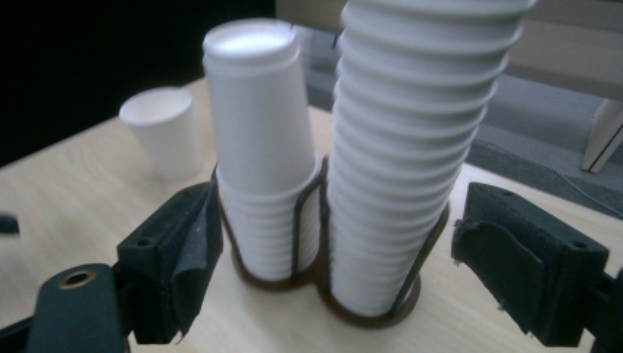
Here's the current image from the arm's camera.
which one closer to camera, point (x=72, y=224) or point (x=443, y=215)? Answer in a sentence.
Point (x=443, y=215) sits closer.
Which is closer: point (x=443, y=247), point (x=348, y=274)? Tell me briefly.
Going with point (x=348, y=274).
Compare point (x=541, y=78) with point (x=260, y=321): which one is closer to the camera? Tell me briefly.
Going with point (x=260, y=321).
